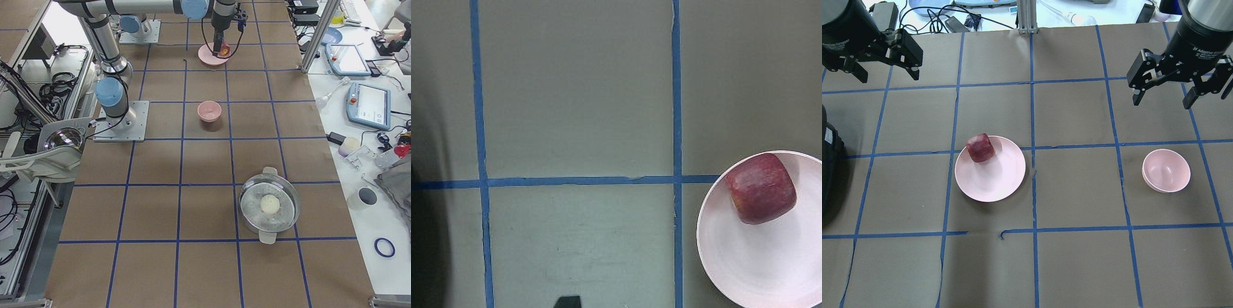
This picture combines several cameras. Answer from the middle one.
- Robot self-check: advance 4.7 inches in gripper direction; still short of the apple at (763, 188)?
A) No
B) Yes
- B)
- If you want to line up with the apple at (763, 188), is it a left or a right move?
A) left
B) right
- B)
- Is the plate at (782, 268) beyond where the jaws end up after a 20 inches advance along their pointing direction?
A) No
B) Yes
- A)
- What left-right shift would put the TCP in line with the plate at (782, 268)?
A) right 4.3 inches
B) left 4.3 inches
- A)
